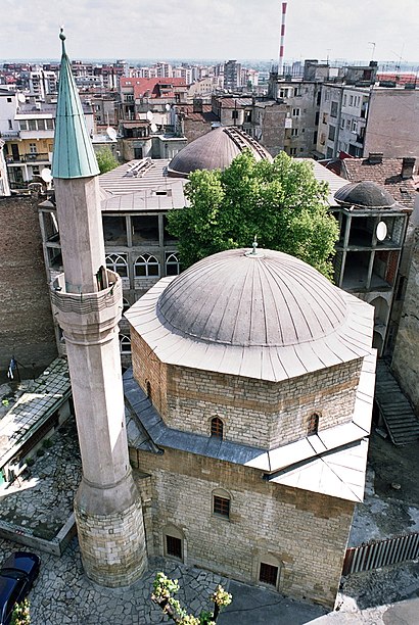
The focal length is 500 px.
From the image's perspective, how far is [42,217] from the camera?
83.9ft

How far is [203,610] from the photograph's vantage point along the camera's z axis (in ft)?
50.4

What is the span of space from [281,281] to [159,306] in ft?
13.6

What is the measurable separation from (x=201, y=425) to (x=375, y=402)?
517 inches

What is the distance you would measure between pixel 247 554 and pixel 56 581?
248 inches

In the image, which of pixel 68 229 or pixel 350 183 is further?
pixel 350 183

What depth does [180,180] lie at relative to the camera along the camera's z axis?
30.1 m

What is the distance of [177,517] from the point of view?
16172 millimetres

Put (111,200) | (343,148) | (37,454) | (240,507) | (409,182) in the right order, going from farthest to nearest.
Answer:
1. (343,148)
2. (409,182)
3. (111,200)
4. (37,454)
5. (240,507)

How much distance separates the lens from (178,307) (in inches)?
611

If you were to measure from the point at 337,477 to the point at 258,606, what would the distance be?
5159 mm

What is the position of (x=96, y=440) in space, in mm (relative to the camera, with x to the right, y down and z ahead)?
(-3151, 3579, 13945)

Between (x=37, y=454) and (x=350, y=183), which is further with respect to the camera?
(x=350, y=183)

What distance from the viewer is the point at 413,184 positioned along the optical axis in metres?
29.7

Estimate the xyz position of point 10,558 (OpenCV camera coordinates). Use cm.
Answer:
(-651, 805, 1636)

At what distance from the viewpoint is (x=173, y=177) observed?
1248 inches

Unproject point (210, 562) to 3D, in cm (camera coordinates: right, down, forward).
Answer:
(2, 824, 1648)

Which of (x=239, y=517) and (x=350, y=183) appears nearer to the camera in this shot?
(x=239, y=517)

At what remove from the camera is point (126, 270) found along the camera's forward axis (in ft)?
85.8

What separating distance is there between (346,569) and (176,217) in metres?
15.3

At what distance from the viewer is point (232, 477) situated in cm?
1472

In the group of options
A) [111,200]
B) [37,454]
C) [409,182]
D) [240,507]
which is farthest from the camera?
[409,182]

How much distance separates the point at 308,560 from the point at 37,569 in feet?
28.5
